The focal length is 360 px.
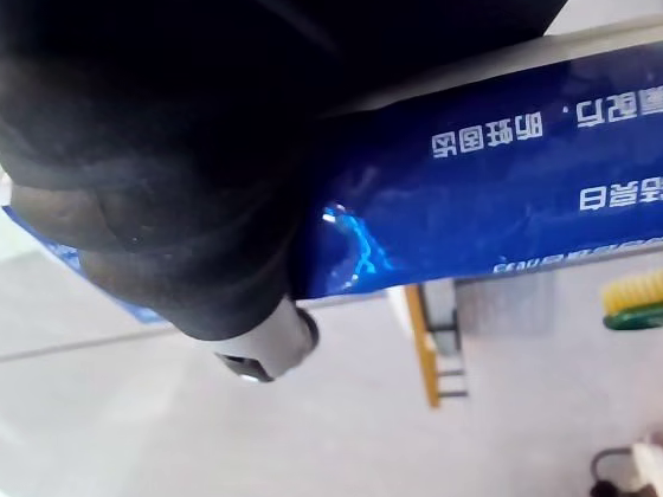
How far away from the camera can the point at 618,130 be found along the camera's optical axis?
7.4 cm

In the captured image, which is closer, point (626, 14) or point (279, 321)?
point (279, 321)

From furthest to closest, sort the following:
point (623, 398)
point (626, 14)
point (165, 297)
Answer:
1. point (623, 398)
2. point (626, 14)
3. point (165, 297)

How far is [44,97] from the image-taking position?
38mm

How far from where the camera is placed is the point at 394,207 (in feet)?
0.27

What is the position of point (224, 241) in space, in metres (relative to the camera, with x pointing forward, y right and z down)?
(0.064, -0.019, -0.001)

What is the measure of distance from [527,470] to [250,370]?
3.193 ft

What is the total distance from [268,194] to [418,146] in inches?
1.35

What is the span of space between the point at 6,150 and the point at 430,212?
72 millimetres

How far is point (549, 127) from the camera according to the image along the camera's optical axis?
74 millimetres

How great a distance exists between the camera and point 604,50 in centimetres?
7.1

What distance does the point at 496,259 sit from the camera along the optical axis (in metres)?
0.08

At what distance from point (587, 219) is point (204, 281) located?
8.2 centimetres

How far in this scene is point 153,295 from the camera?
67mm

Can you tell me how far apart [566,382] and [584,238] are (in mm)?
679

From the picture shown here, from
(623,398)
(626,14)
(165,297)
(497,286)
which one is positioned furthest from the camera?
(623,398)

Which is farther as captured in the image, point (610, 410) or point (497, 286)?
point (610, 410)

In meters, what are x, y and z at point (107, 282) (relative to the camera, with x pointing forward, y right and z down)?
(0.066, -0.041, 0.006)

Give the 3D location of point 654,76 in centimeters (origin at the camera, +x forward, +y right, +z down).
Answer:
(7.1, 6.4, -3.4)

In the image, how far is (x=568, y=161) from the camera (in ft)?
0.25

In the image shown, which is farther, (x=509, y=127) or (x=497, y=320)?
(x=497, y=320)

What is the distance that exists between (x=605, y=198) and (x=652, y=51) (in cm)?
2.9

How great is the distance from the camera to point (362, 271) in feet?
0.29
